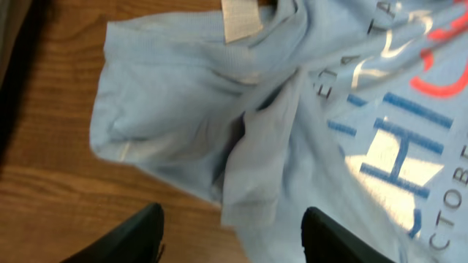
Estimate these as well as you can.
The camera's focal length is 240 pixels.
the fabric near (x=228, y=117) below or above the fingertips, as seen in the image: above
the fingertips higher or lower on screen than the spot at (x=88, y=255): higher
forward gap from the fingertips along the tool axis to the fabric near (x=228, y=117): 8.3 cm
